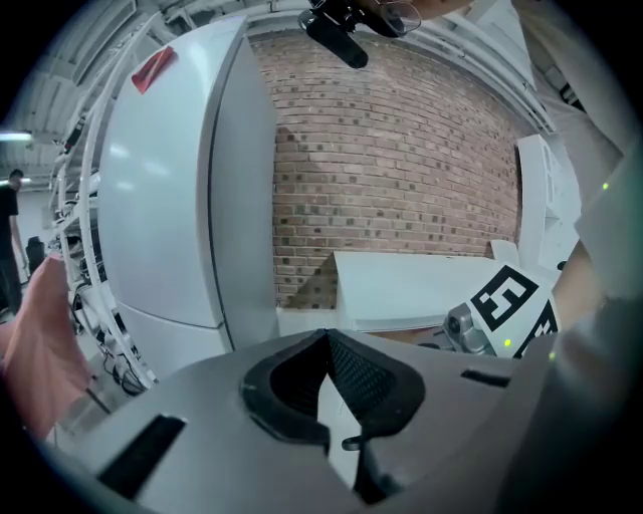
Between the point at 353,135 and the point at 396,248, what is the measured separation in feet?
2.352

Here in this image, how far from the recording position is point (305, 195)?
796 mm

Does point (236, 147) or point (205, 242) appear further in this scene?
point (236, 147)

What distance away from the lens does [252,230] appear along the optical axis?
1.721ft

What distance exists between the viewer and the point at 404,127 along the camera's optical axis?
2.286 ft

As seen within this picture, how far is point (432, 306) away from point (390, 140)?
90.7cm

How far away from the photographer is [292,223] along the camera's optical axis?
0.833 meters

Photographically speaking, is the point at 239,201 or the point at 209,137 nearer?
the point at 209,137

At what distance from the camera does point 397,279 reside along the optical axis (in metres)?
0.519

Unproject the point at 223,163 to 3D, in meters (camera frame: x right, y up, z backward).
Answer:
(-0.245, 0.230, -0.295)

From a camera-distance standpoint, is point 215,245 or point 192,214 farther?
point 215,245

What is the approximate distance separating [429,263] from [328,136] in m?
0.891

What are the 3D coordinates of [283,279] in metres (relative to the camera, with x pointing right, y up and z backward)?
(-0.250, -0.138, -0.917)

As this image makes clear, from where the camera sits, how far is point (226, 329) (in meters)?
0.333

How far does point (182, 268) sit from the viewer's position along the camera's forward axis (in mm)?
241

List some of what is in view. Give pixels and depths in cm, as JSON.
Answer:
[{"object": "brick wall", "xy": [401, 161], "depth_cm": 75.3}]

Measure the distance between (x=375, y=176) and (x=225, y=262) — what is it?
0.836 meters

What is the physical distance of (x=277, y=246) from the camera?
34.01 inches
